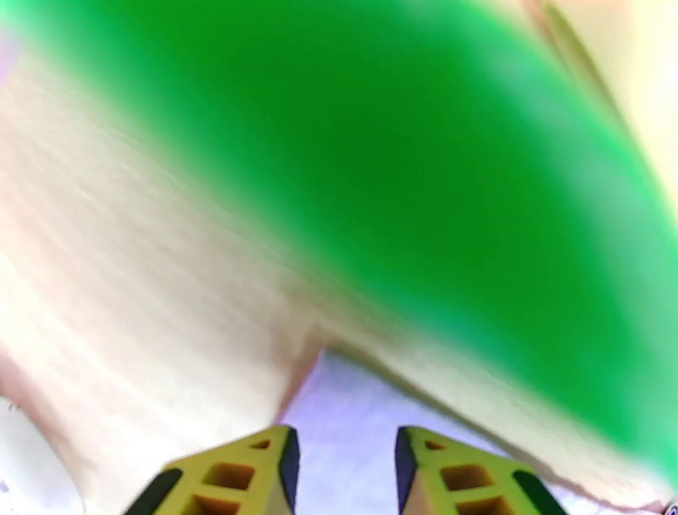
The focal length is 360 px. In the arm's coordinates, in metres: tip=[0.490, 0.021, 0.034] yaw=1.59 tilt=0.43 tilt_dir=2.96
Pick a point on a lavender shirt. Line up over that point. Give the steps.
Lavender shirt: pixel (365, 395)
Spot straight below the gripper: (344, 407)
Error right in the image ≈ 0.007 m
Error up in the image ≈ 0.004 m
Image right, in the arm's axes = (cos(yaw), sin(yaw)) = (cos(1.59), sin(1.59)) = (-0.019, 1.000)
Image up, in the arm's axes = (-sin(yaw), cos(yaw)) = (-1.000, -0.019)
Move = error right × image right + error up × image up = 0.007 × (-0.019, 1.000) + 0.004 × (-1.000, -0.019) = (-0.004, 0.007) m
New position = tip + move = (0.490, 0.021) + (-0.004, 0.007) = (0.486, 0.028) m
Length of the move = √((-0.004)² + 0.007²) = 0.008 m
Lined up already (within 0.02 m)? 0.008 < 0.02, so yes
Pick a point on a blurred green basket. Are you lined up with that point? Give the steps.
Blurred green basket: pixel (441, 187)
Spot straight below the gripper: (344, 407)
Error right in the image ≈ 0.029 m
Error up in the image ≈ 0.071 m
Image right, in the arm's axes = (cos(yaw), sin(yaw)) = (cos(1.59), sin(1.59)) = (-0.019, 1.000)
Image up, in the arm's axes = (-sin(yaw), cos(yaw)) = (-1.000, -0.019)
Move = error right × image right + error up × image up = 0.029 × (-0.019, 1.000) + 0.071 × (-1.000, -0.019) = (-0.072, 0.028) m
New position = tip + move = (0.490, 0.021) + (-0.072, 0.028) = (0.418, 0.049) m
Length of the move = √((-0.072)² + 0.028²) = 0.077 m
Lined up (within 0.02 m)? 0.077 ≥ 0.02, so no
